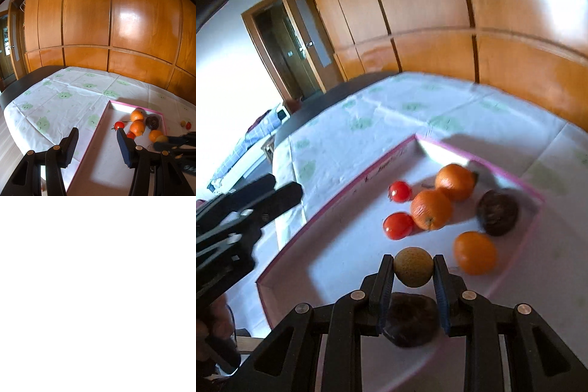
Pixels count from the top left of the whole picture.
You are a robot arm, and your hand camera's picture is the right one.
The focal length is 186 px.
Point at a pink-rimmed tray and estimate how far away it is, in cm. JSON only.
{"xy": [326, 208], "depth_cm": 20.2}
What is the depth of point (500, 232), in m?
0.157
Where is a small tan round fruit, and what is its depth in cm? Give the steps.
Position in the image: (414, 271)
Endpoints: (393, 267), (433, 267)
Size in pixels = 433 - 393 = 40 px
True size ≈ 2.4 cm
Depth = focal length × true size / size in pixels = 186 × 2.4 / 40 = 11.2 cm
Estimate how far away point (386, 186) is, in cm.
23.2
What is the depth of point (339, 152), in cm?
31.1
